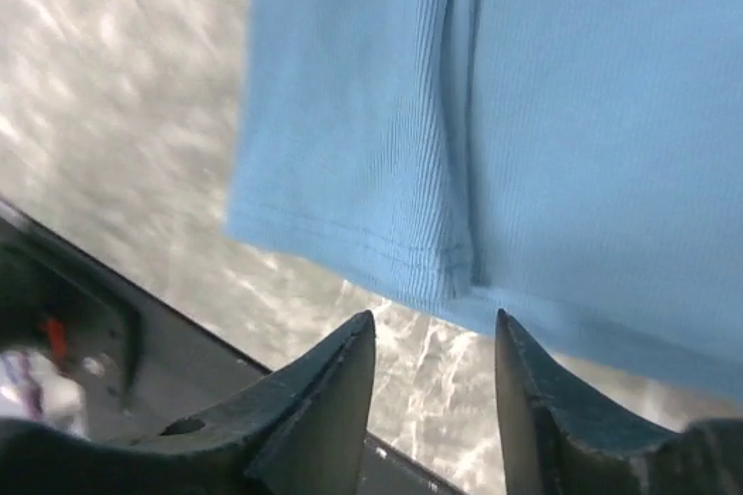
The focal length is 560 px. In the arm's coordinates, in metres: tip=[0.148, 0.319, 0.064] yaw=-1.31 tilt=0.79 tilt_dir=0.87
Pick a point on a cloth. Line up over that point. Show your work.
Cloth: pixel (613, 135)
Spot straight below the gripper: (510, 283)
Gap right in the picture ≈ 0.032 m
Gap up in the picture ≈ 0.050 m
Picture right, in the arm's axes = (cos(yaw), sin(yaw)) = (cos(-1.31), sin(-1.31)) = (0.258, -0.966)
Picture up, in the arm's axes = (-sin(yaw), cos(yaw)) = (0.966, 0.258)
Move = gap right × picture right + gap up × picture up = 0.032 × (0.258, -0.966) + 0.050 × (0.966, 0.258) = (0.057, -0.018) m
Goal = tip + move = (0.148, 0.319) + (0.057, -0.018) = (0.205, 0.301) m
Length of the move = √(0.057² + (-0.018)²) = 0.060 m
Lined up before the move (within 0.02 m)? 0.060 ≥ 0.02, so no
